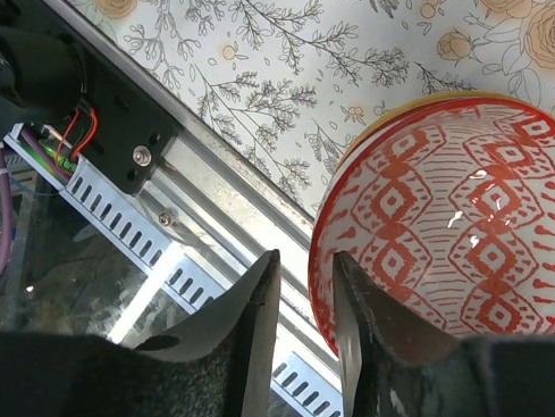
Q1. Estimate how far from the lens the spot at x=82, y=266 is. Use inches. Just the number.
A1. 15.3

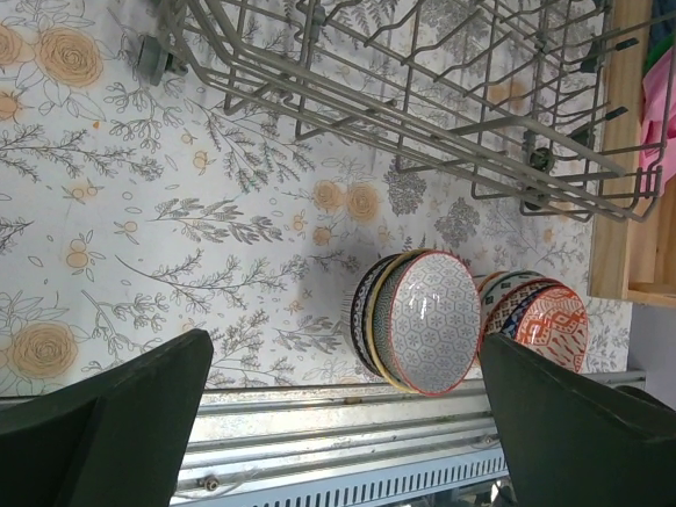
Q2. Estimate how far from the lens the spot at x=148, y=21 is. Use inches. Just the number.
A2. 13.7

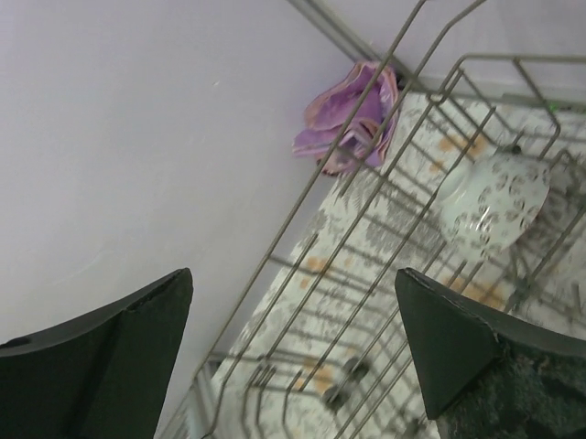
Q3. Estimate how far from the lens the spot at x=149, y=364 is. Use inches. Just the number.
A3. 4.0

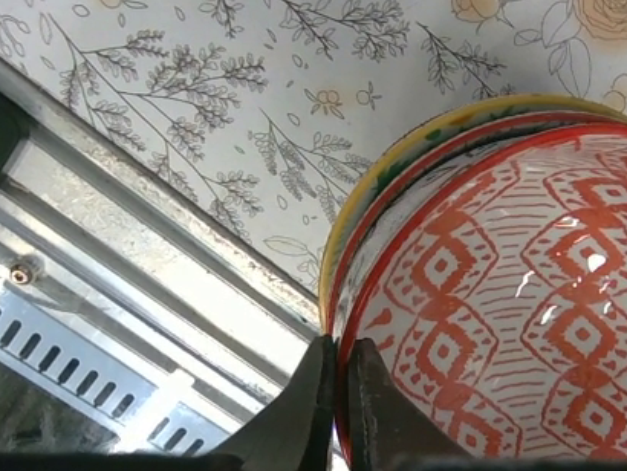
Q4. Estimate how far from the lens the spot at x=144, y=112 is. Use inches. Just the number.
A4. 10.3

